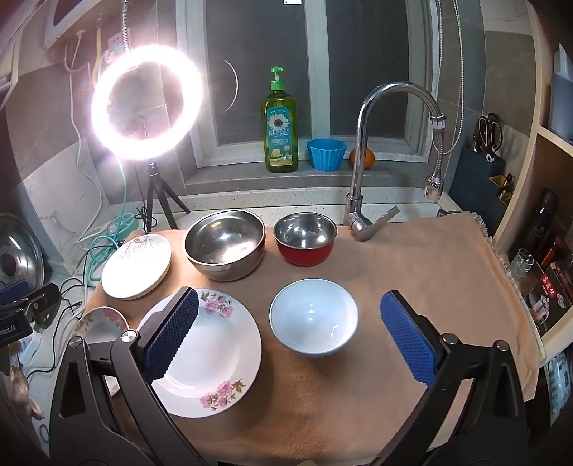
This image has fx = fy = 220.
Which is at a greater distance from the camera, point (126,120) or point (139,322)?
point (126,120)
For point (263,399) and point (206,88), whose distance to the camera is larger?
point (206,88)
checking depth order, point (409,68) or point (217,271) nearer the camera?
point (217,271)
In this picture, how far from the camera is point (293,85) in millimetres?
541 mm
